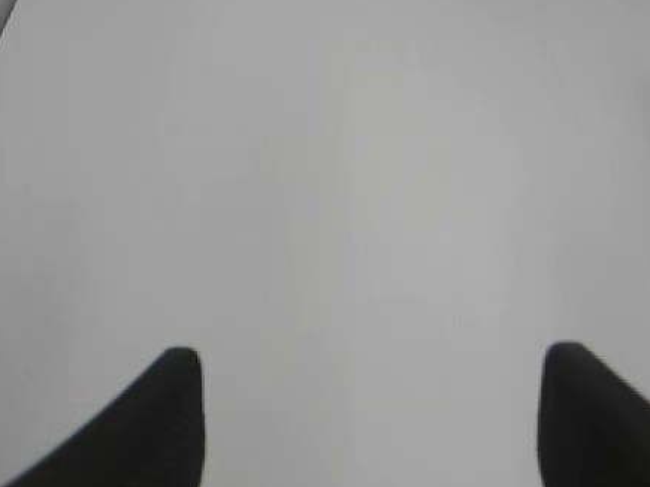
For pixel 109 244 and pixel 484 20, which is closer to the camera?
pixel 109 244

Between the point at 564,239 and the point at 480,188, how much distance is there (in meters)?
0.062

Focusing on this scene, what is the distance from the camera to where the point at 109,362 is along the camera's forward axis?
1.335 feet

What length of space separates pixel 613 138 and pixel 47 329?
1.233ft

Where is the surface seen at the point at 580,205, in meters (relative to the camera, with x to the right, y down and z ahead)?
(0.160, -0.024, 0.456)

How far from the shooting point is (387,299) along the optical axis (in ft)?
1.380

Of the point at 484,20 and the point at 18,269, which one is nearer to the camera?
the point at 18,269

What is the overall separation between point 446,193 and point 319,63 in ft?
0.529

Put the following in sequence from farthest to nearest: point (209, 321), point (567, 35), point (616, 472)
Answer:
1. point (567, 35)
2. point (209, 321)
3. point (616, 472)

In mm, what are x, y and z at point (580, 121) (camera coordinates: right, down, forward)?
(178, -85, 503)

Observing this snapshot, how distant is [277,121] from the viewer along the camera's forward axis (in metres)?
0.517

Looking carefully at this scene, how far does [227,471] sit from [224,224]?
0.154 m

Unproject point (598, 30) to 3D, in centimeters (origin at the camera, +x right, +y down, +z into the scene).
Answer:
(21.6, -16.8, 56.4)

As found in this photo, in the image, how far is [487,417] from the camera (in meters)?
0.375

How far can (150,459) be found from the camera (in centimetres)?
9.7

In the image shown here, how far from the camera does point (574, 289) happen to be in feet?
1.373

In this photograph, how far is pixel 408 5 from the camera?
1.963 ft

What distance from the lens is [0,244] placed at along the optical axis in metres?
0.461

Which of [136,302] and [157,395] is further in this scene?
[136,302]

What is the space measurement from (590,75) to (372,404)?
307 millimetres

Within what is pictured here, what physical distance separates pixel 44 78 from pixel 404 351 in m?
0.350

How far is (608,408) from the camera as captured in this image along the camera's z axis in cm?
9.5

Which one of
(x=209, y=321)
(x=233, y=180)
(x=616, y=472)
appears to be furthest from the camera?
(x=233, y=180)
